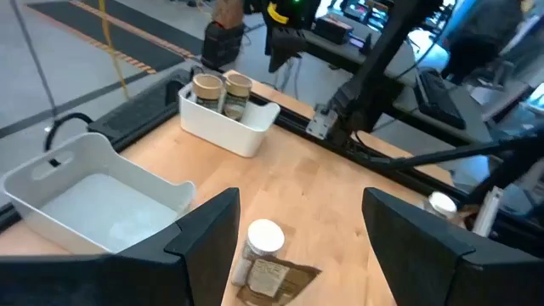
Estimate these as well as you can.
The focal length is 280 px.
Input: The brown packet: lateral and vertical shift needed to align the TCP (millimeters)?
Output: 6 millimeters left / 191 millimeters down.
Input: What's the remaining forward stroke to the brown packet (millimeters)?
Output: 160 millimeters.
